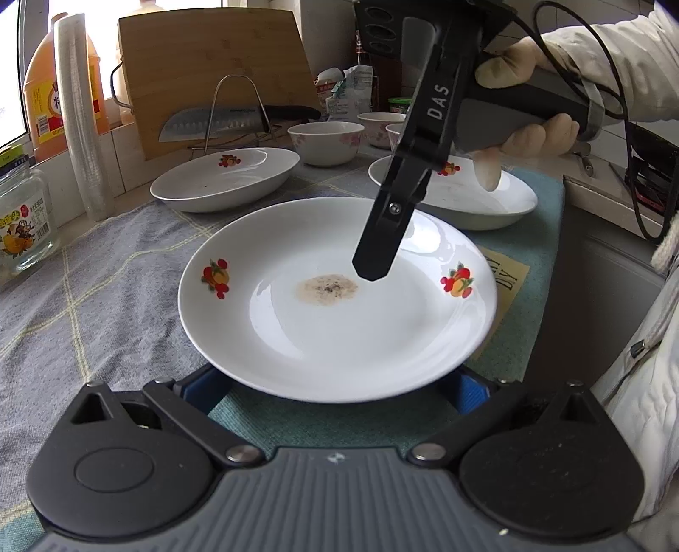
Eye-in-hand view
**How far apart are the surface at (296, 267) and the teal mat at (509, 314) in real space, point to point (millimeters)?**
148 mm.

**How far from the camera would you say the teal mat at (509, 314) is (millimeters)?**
184 mm.

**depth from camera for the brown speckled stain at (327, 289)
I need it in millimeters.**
201 mm.

